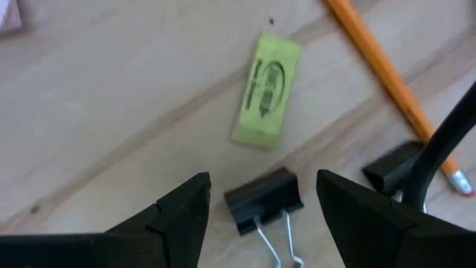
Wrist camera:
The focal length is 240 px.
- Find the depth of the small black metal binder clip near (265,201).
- 10.7 centimeters.
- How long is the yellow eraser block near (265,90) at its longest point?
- 4.8 centimeters.
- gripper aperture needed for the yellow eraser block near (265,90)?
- 2.0 centimeters.
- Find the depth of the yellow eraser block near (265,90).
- 10.7 centimeters.
